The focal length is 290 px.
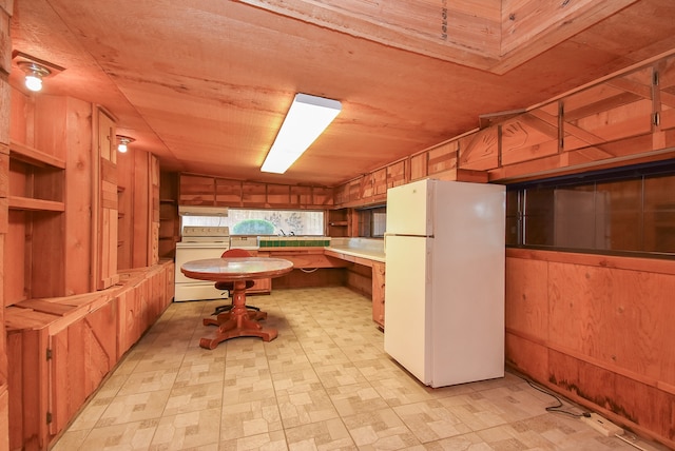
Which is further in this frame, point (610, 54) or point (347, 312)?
point (347, 312)

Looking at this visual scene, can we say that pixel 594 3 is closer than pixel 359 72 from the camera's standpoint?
Yes

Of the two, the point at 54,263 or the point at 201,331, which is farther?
the point at 201,331

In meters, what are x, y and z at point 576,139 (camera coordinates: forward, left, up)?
(1.86, -1.55, 0.56)

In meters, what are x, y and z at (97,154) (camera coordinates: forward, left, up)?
(2.30, 1.93, 0.57)

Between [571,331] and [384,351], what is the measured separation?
5.15 feet

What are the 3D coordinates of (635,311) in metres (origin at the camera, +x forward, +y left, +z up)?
(1.77, -1.84, -0.53)

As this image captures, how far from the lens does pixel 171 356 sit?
9.01 ft

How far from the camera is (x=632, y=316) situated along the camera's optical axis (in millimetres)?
1787

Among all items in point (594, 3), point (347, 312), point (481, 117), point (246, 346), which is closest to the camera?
point (594, 3)

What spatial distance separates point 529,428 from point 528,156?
1.85 metres

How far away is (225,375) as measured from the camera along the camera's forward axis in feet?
7.93

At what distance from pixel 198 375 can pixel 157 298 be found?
178 cm

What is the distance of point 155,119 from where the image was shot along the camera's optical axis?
261cm

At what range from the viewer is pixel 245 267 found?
322 cm

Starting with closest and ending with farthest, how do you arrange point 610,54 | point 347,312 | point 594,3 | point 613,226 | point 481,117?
point 594,3 < point 610,54 < point 613,226 < point 481,117 < point 347,312

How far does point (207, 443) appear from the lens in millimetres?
1653

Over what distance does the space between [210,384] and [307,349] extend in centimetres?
98

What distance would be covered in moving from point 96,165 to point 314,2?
2.16 meters

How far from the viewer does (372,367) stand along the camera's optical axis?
2.59m

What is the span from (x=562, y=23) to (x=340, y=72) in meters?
1.09

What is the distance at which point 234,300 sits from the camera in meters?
3.35

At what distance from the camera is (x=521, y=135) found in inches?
87.4
